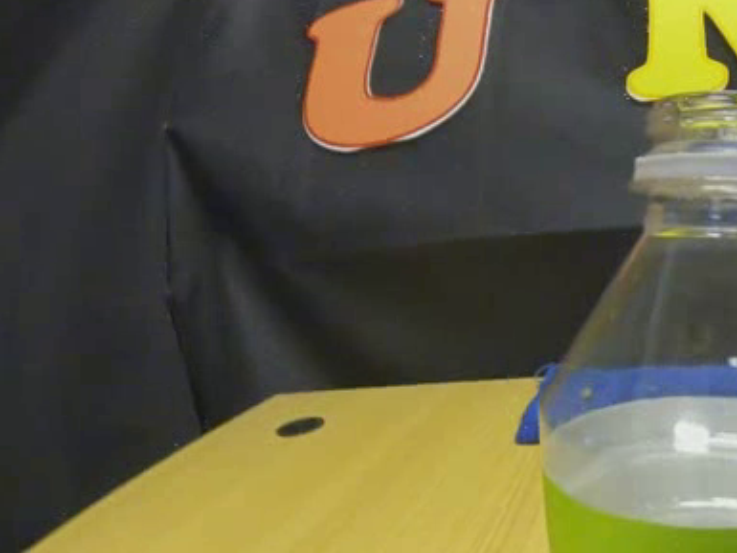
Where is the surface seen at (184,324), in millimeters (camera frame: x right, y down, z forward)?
(-263, 53, 837)

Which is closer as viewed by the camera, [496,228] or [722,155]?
[722,155]

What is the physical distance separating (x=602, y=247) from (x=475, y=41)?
12.93 inches

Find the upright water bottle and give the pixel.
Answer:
(711, 546)

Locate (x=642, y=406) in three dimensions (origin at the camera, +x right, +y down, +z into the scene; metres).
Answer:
(0.038, 0.020, 0.076)

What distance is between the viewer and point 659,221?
8.8cm

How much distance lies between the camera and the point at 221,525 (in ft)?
1.301

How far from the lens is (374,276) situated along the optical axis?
0.718 metres

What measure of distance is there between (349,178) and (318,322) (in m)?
0.195

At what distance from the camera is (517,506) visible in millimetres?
330

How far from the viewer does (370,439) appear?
518 millimetres

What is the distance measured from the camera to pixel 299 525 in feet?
1.216

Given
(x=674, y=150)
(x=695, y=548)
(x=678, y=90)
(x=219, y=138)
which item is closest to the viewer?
(x=695, y=548)

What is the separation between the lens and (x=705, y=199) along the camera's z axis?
82mm

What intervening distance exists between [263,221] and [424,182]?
233 mm

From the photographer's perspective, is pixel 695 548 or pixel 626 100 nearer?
pixel 695 548

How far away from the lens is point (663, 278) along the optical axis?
8.3 centimetres

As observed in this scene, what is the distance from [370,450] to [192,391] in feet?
1.393
